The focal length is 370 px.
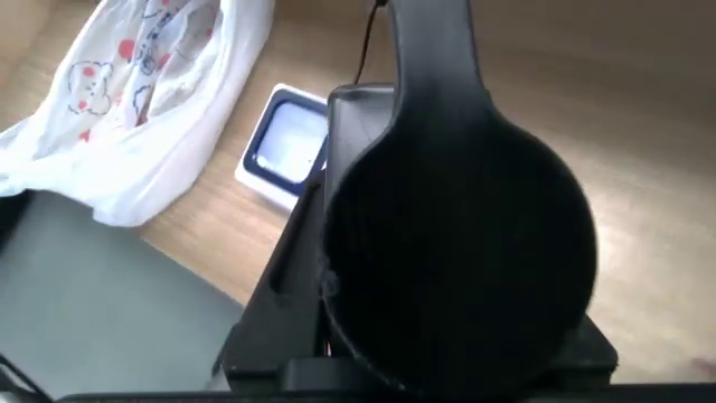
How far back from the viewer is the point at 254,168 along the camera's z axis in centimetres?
34.1

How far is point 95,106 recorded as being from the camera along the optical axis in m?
0.44

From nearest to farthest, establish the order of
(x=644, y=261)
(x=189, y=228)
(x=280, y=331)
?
(x=280, y=331) → (x=644, y=261) → (x=189, y=228)

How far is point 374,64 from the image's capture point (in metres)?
0.42

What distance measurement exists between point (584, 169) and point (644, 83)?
10.6 centimetres

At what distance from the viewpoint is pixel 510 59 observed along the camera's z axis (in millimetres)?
384

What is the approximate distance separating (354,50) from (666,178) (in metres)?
0.34

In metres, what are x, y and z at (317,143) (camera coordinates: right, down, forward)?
(-0.037, -0.051, 0.333)

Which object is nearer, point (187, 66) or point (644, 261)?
point (644, 261)

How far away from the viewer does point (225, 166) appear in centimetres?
42.2

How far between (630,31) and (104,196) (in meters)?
0.55

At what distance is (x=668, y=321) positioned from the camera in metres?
0.28

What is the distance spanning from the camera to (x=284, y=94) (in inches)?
14.09

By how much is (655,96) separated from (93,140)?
60.1cm

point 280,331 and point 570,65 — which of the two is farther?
point 570,65

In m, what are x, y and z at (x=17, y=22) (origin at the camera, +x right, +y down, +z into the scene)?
(-0.549, -0.285, 0.584)

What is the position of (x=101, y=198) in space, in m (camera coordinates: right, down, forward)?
(-0.260, -0.001, 0.366)

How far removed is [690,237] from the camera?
29.0 cm

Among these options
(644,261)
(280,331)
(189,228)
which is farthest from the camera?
(189,228)

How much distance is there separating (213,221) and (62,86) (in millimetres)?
240

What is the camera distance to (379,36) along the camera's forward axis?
1.428 feet

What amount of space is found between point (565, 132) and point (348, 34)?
0.27 meters

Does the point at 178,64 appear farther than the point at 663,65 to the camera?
Yes
